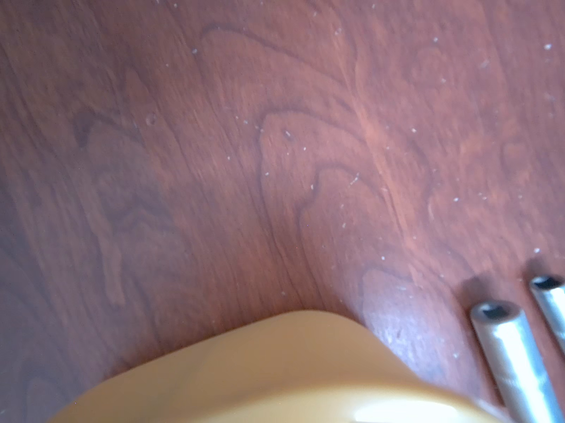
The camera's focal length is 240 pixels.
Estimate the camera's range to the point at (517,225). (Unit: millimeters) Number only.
101
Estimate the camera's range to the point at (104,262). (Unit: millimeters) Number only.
102
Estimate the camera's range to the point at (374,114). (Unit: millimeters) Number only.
102
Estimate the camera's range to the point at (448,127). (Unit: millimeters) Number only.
102
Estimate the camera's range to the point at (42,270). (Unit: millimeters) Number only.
102
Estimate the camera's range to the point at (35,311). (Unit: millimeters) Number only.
102
